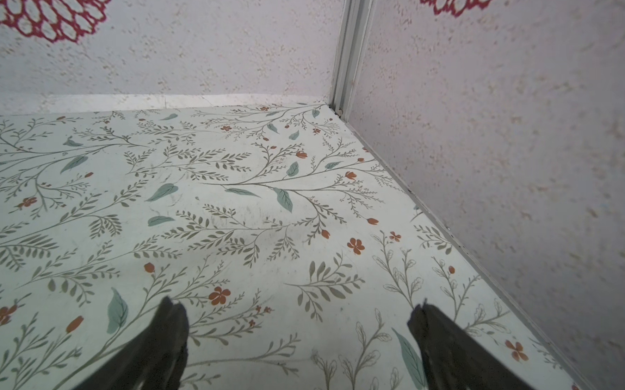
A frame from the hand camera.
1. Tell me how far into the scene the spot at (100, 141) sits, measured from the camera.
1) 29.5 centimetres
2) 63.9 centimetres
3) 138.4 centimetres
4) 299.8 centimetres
1
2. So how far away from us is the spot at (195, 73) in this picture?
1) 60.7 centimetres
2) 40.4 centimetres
2
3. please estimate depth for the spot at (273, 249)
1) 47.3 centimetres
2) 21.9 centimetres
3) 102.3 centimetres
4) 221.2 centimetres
2
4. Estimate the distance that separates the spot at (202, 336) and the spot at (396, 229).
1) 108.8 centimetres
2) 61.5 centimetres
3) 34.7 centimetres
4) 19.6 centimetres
4
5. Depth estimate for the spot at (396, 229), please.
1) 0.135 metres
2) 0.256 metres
2
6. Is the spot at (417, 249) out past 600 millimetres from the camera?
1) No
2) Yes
1
